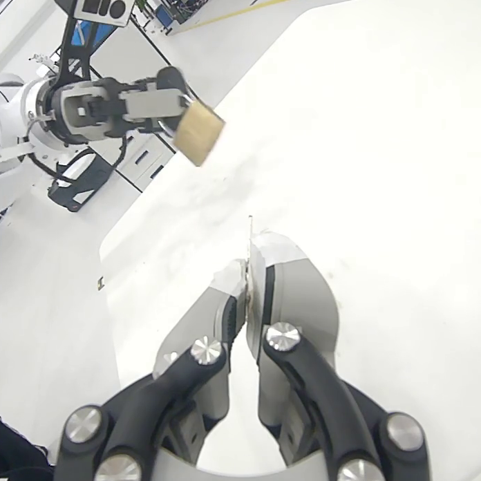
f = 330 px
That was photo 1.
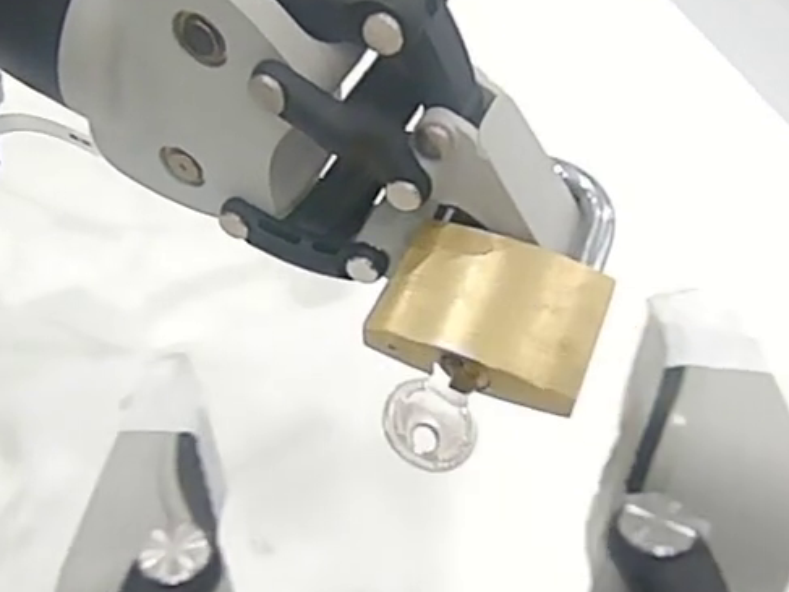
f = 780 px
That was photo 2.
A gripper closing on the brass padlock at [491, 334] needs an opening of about five centimetres.
